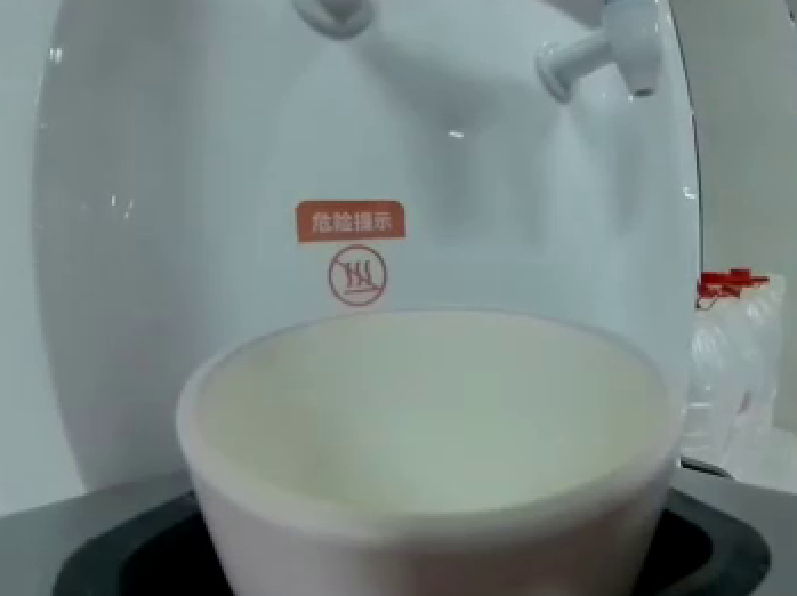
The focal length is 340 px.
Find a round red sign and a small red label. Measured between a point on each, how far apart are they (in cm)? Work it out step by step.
Round red sign: at (357, 277), depth ≈ 12.8 cm
Small red label: at (352, 224), depth ≈ 12.7 cm
Difference in the image plane ≈ 2.0 cm
Depth difference = 12.8 - 12.7 = 0.1 cm
Total distance = sqrt(difference in the image plane^2 + depth difference^2) = sqrt(2.0^2 + 0.1^2) = 2.0 cm
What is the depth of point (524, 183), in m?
0.14
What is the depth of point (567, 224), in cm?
13.7
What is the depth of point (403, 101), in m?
0.13
